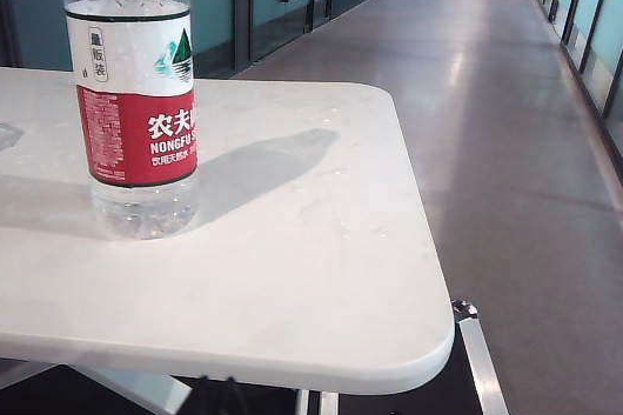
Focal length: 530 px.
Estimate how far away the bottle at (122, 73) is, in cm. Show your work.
True size ≈ 6.0 cm
Edges: (75, 76), (192, 69)
Size in pixels = sqrt((192 - 75)^2 + (76 - 69)^2) = 117 px
Depth = focal length * true size / size in pixels = 530 * 6.0 / 117 = 27.2 cm
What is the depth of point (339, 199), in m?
0.370
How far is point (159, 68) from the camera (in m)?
0.271
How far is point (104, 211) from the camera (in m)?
0.319
